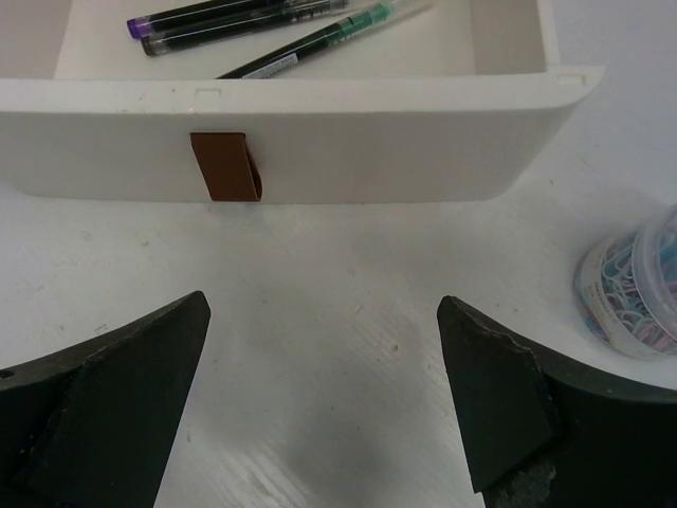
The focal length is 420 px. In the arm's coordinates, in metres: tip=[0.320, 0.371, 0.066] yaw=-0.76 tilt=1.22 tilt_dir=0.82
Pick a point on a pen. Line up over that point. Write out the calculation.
Pen: pixel (358, 18)
Spot straight below the gripper: (328, 327)
Gap right in the picture ≈ 0.015 m
Gap up in the picture ≈ 0.162 m
Picture right, in the arm's axes = (cos(yaw), sin(yaw)) = (cos(-0.76), sin(-0.76)) = (0.725, -0.689)
Picture up, in the arm's axes = (-sin(yaw), cos(yaw)) = (0.689, 0.725)
Move = gap right × picture right + gap up × picture up = 0.015 × (0.725, -0.689) + 0.162 × (0.689, 0.725) = (0.122, 0.107) m
Goal = tip + move = (0.320, 0.371) + (0.122, 0.107) = (0.442, 0.478) m
Distance to move = √(0.122² + 0.107²) = 0.162 m
Lined up to begin with (within 0.02 m)? 0.162 ≥ 0.02, so no
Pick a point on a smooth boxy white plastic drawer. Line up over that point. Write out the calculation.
Smooth boxy white plastic drawer: pixel (436, 106)
Spot straight below the gripper: (328, 327)
Gap right in the picture ≈ 0.040 m
Gap up in the picture ≈ 0.061 m
Picture right, in the arm's axes = (cos(yaw), sin(yaw)) = (cos(-0.76), sin(-0.76)) = (0.725, -0.689)
Picture up, in the arm's axes = (-sin(yaw), cos(yaw)) = (0.689, 0.725)
Move = gap right × picture right + gap up × picture up = 0.040 × (0.725, -0.689) + 0.061 × (0.689, 0.725) = (0.071, 0.017) m
Goal = tip + move = (0.320, 0.371) + (0.071, 0.017) = (0.391, 0.388) m
Distance to move = √(0.071² + 0.017²) = 0.073 m
Lined up to begin with (within 0.02 m)? 0.073 ≥ 0.02, so no
